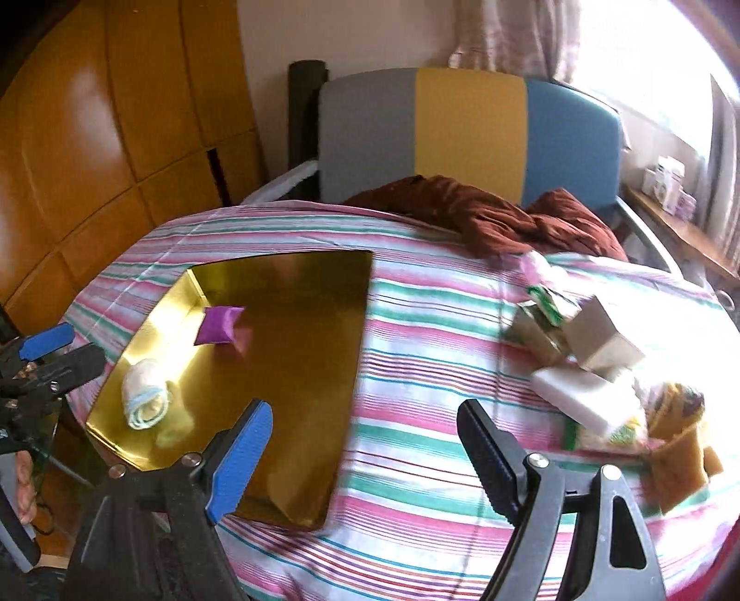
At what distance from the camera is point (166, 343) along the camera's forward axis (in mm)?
317

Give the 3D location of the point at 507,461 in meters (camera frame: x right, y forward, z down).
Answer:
(0.043, 0.069, 0.041)

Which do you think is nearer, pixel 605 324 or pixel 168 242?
pixel 605 324

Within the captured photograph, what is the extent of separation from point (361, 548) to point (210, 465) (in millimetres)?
152

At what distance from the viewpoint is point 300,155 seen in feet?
3.437

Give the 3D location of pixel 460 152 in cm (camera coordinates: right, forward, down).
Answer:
(32.0, 77.8, -56.4)

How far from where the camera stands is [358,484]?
0.190m

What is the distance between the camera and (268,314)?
0.340m

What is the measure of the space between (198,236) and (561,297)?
70.5cm

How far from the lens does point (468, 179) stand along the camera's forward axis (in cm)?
81.9

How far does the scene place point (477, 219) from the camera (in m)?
0.375

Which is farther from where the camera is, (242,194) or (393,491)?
(242,194)

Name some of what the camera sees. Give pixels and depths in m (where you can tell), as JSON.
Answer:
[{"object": "pouch", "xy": [219, 324], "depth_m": 0.295}, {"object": "brown plush toy", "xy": [680, 438]}, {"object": "white block", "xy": [582, 397], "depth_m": 0.171}, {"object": "tray", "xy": [301, 416], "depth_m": 0.239}, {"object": "roll", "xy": [143, 400], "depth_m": 0.208}]

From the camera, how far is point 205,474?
2.46 inches

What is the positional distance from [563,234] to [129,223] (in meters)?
1.234

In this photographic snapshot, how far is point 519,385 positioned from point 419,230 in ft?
1.001

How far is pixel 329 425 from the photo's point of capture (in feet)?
0.760

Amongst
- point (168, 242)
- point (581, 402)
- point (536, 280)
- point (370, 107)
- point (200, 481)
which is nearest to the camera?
point (200, 481)
